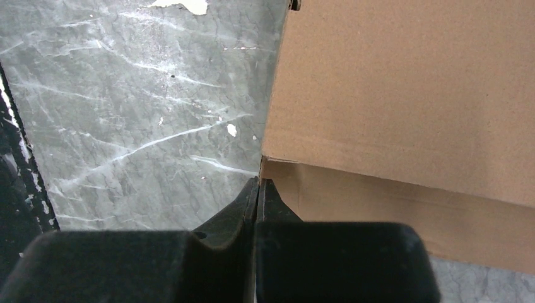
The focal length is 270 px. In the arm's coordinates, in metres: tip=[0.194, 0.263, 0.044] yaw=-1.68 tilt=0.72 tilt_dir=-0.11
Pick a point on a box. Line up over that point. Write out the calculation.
Box: at (398, 144)
Going straight down, the gripper lands at: (263, 171)
Error right in the picture: about 0.061 m
Error up in the picture: about 0.026 m
Picture right, in the arm's axes = (cos(yaw), sin(yaw)) = (cos(-1.68), sin(-1.68)) = (-0.109, -0.994)
Picture up, in the arm's axes = (-sin(yaw), cos(yaw)) = (0.994, -0.109)
Move = error right * picture right + error up * picture up = 0.061 * (-0.109, -0.994) + 0.026 * (0.994, -0.109) = (0.019, -0.063) m
New position = tip + move = (0.194, 0.263) + (0.019, -0.063) = (0.213, 0.200) m
Distance to move = sqrt(0.019^2 + (-0.063)^2) = 0.066 m
Lined up before the move (within 0.02 m)? 0.066 >= 0.02, so no
